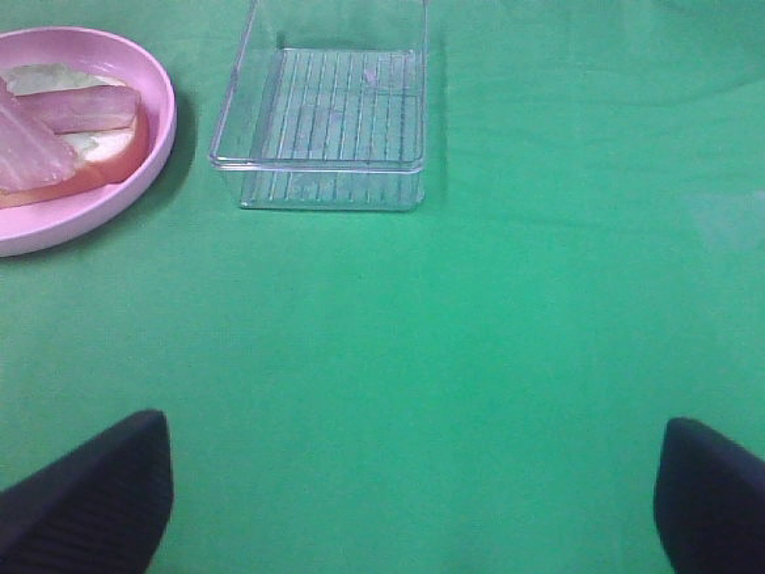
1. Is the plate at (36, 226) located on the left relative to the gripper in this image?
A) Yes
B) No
A
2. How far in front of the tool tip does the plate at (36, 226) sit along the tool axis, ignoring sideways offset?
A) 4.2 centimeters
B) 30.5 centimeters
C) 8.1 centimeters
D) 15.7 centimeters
B
